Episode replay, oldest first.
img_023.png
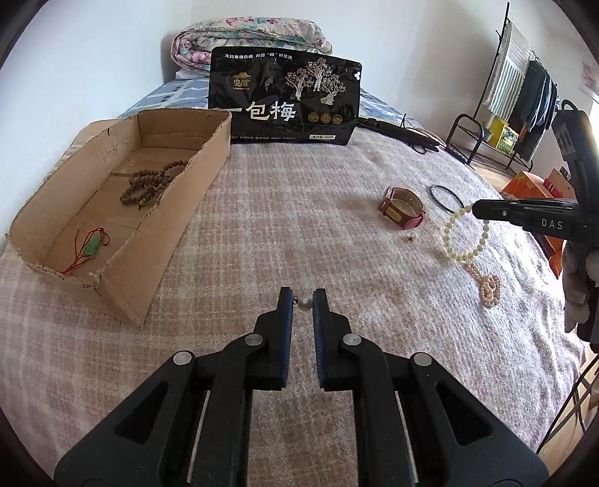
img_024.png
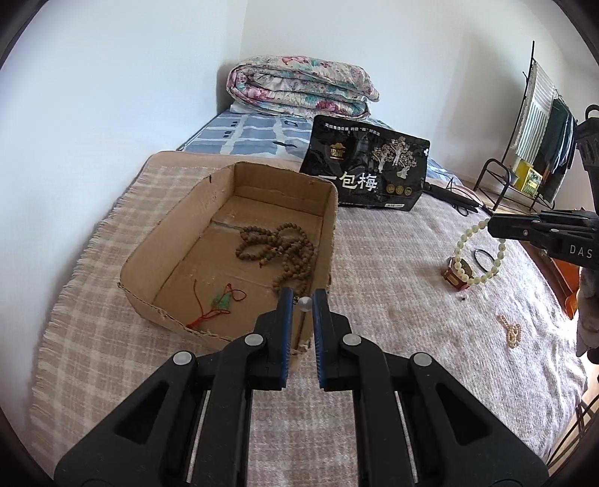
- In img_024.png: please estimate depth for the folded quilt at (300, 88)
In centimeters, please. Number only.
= 93.6
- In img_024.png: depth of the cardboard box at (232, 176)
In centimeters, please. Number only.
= 35.0
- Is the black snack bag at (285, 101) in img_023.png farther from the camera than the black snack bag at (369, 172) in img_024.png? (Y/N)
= N
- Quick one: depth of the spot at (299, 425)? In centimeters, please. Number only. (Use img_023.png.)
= 10.6
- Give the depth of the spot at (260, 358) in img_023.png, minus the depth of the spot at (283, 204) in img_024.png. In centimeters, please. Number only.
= -29.4
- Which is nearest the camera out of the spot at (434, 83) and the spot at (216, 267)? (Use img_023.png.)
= spot at (216, 267)
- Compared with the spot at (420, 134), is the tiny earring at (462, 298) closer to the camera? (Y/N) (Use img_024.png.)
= Y
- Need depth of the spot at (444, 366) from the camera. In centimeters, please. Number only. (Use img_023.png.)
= 13.9
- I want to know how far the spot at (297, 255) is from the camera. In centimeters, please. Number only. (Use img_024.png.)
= 27.8
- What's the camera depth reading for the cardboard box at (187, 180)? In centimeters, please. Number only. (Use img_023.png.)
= 16.4
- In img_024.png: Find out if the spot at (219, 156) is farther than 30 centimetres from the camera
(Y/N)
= Y
